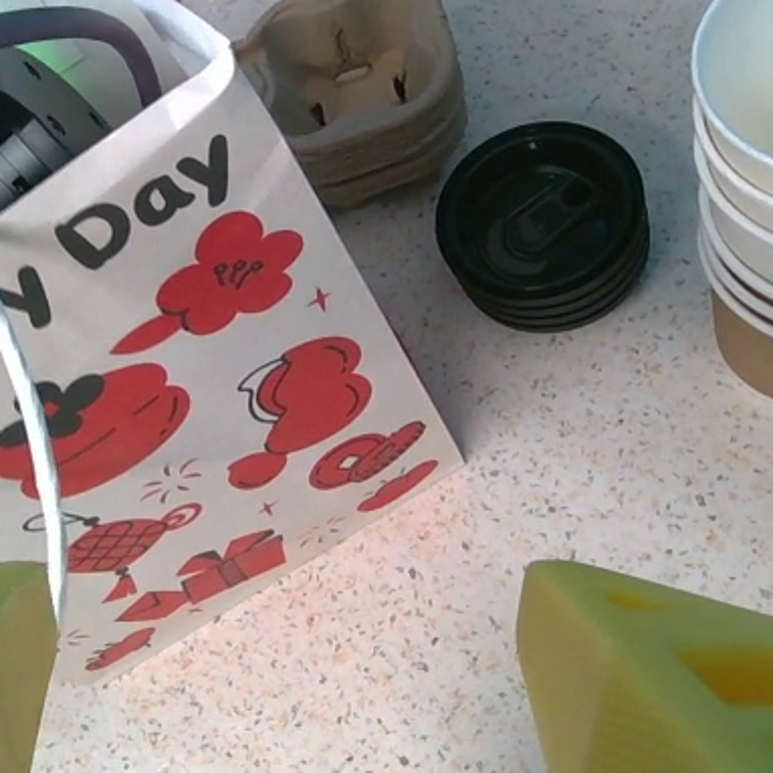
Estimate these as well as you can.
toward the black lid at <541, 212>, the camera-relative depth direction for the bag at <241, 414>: farther
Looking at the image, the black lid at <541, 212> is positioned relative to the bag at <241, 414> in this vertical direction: up.
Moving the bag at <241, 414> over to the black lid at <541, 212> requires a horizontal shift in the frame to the right.
